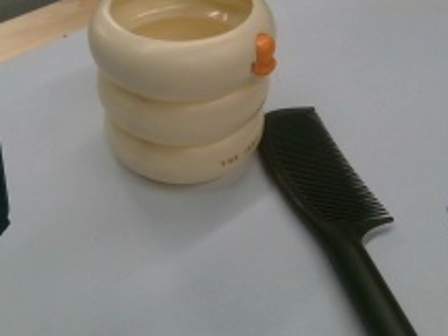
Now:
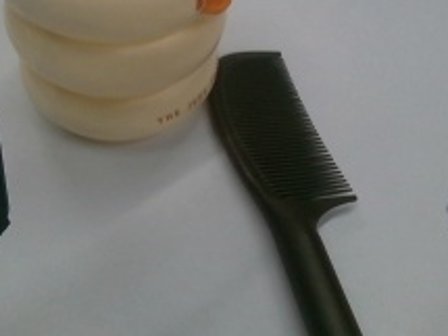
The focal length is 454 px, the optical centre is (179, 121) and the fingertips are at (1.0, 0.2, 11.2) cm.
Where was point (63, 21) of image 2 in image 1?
[151, 86]
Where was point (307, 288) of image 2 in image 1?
[361, 291]
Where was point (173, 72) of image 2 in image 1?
[232, 123]
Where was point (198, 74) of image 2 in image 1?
[250, 125]
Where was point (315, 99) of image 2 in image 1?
[349, 142]
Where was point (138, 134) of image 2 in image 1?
[205, 176]
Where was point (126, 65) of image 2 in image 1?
[196, 119]
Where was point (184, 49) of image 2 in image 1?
[239, 104]
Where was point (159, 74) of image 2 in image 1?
[222, 124]
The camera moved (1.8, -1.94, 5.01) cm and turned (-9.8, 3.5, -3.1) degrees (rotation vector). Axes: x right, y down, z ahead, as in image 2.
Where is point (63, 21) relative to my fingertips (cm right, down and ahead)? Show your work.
Same point in image 1: (151, 86)
Lens distortion: small
Without the rotation = (151, 86) rotated by (9.8, -3.5, 3.1) degrees = (126, 3)
Parallax in x = 126 - 63 = 63 px
Pixels from centre = 126 - 179 = -53 px
Depth = (focal length * move right - pixels from centre * move ahead) / parallax = (454 * 1.8 - (-53) * 5.01) / 63 = (817.2 - (-265.53)) / 63 = 1082.73 / 63 = 17.2 cm
Right of the camera = (x - centre x) * depth / focal length = (63 - 179) * 17.2 / 454 = -4.4 cm
Down from the camera = (y - centre y) * depth / focal length = (21 - 121) * 17.2 / 454 = -3.8 cm
From the fingertips = (right, down, depth) - fingertips = (-4.4, -3.8, 17.2) - (1.0, 0.2, 11.2) = (-5.4, -4.0, 6.0) cm
Would the fingertips close on that exact spot? no
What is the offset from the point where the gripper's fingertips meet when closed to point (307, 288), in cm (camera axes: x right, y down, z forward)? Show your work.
Same point in image 1: (361, 291)
Lens distortion: small
Without the rotation = (361, 291) rotated by (9.8, -3.5, 3.1) degrees = (315, 213)
Parallax in y = 213 - 288 = -75 px
Pixels from centre = 213 - 121 = 92 px
Depth = (focal length * move down - pixels from centre * move ahead) / parallax = (454 * (-1.94) - 92 * 5.01) / (-75) = (-880.76 - 460.92) / (-75) = -1341.68 / (-75) = 17.9 cm
Right of the camera = (x - centre x) * depth / focal length = (307 - 179) * 17.9 / 454 = 5.0 cm
Down from the camera = (y - centre y) * depth / focal length = (288 - 121) * 17.9 / 454 = 6.6 cm
From the fingertips = (right, down, depth) - fingertips = (5.0, 6.6, 17.9) - (1.0, 0.2, 11.2) = (4.0, 6.4, 6.7) cm
Would the fingertips close on that exact spot? no
